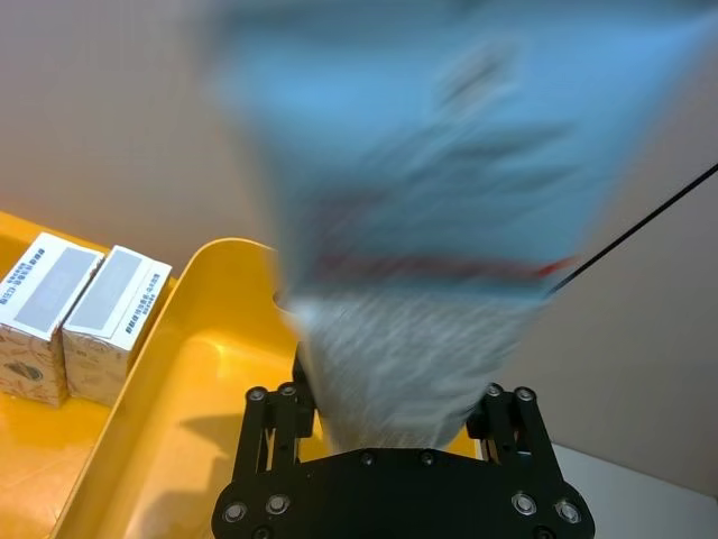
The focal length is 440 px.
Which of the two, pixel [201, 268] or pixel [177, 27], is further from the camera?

I'd go with pixel [201, 268].

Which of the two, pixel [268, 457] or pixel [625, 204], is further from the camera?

I'd go with pixel [625, 204].

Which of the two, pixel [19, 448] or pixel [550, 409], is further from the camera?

I'd go with pixel [550, 409].

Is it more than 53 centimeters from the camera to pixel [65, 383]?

no

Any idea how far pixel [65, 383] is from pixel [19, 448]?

My estimate is 4.8 centimeters.

